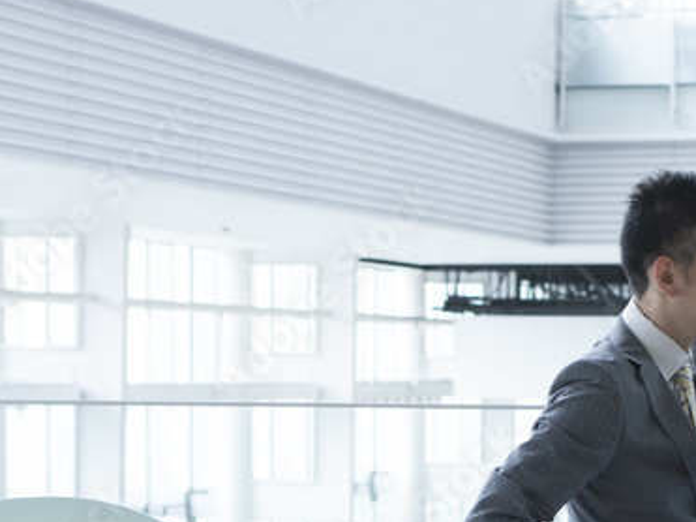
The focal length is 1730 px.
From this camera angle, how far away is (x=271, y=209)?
1072cm

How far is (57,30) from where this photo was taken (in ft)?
27.7

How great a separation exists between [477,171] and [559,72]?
1581 mm

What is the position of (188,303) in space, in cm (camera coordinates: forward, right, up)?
(1353, -122, -33)

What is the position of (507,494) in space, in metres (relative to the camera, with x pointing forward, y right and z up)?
(2.22, 0.21, -0.30)

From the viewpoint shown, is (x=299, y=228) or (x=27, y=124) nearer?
(x=27, y=124)

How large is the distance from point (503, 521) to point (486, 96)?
10.2 meters

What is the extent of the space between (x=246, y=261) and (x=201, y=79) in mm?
4782

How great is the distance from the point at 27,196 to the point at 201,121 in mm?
1164

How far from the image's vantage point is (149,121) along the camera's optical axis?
9193 mm

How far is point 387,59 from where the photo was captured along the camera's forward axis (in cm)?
1112

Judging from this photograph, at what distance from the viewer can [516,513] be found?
222cm

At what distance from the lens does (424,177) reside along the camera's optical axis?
11.7 metres

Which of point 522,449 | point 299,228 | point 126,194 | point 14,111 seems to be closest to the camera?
point 522,449

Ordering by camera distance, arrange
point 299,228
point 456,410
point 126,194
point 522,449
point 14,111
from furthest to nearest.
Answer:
1. point 299,228
2. point 126,194
3. point 14,111
4. point 456,410
5. point 522,449

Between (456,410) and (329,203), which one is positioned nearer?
(456,410)

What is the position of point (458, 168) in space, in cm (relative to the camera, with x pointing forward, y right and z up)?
(1212, 78, 65)

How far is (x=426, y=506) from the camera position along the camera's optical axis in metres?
3.80

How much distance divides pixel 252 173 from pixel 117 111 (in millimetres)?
1310

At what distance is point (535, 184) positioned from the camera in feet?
43.7

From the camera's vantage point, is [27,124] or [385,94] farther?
[385,94]

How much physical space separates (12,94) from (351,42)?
307 cm

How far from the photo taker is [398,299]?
52.4 feet
